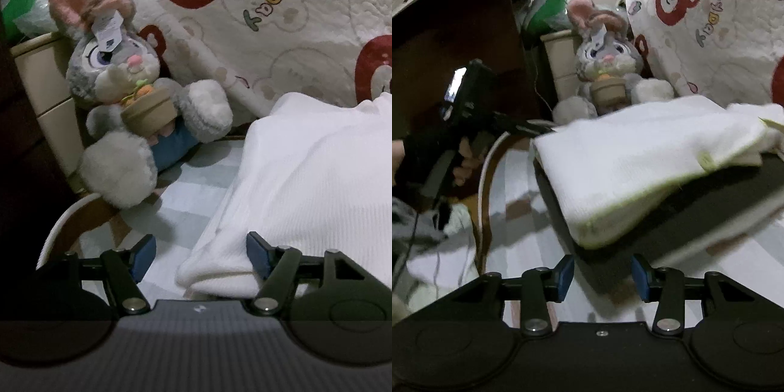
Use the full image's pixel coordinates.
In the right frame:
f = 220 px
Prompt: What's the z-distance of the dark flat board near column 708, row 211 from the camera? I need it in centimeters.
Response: 19.3 centimeters

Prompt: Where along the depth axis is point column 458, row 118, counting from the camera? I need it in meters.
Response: 0.221 meters

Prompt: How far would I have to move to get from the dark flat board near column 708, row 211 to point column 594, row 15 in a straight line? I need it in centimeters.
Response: 61.4 centimeters

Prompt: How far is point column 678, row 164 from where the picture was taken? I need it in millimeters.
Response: 173 millimeters

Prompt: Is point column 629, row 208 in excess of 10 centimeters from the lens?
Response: yes

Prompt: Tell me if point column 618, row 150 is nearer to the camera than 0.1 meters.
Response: no

